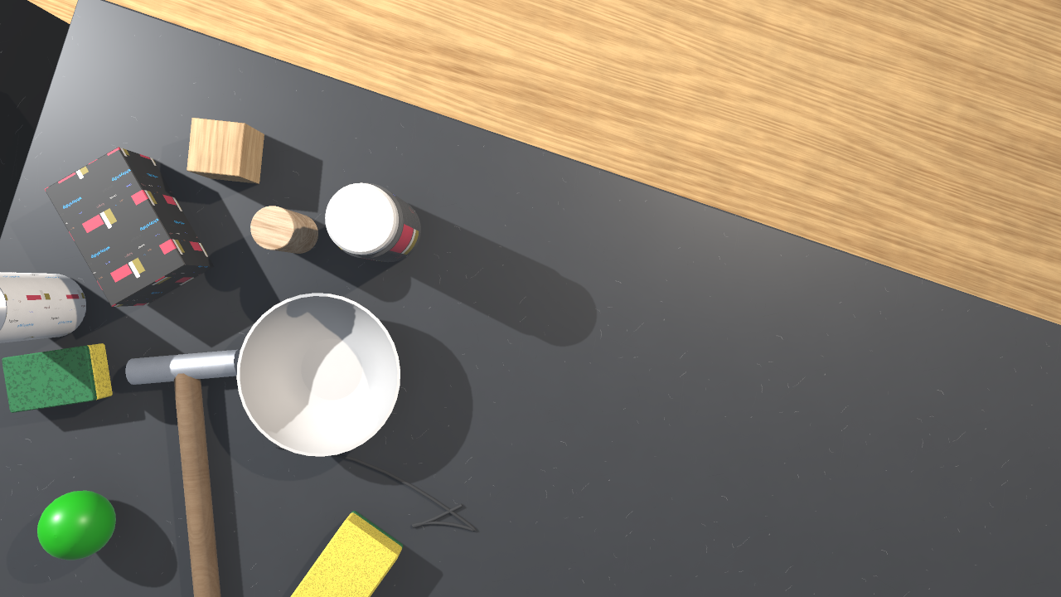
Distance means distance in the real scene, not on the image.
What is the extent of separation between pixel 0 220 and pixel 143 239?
57.3 cm

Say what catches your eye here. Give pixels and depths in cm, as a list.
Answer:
- bowl (318, 374): 74.9 cm
- block (225, 150): 69.8 cm

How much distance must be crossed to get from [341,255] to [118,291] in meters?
0.209

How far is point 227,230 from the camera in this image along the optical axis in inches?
29.56

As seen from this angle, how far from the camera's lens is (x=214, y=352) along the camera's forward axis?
73.5 cm

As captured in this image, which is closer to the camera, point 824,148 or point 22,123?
point 22,123

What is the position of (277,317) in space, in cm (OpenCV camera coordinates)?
(-25.3, 1.9, 71.9)

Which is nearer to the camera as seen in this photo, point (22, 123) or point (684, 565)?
point (684, 565)

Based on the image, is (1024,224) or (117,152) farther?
(1024,224)

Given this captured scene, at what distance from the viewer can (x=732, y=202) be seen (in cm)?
146.5

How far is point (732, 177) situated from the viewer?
146.4cm

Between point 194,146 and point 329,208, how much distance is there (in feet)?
0.605

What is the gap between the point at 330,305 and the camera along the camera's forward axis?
2.380 feet

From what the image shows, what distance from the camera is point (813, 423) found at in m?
0.753

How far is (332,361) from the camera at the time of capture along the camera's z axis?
0.749 meters

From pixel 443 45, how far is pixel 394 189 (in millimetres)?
817

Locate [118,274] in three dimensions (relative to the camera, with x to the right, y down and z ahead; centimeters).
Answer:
(-39.4, -2.3, 68.8)

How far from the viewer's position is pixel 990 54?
1459 mm
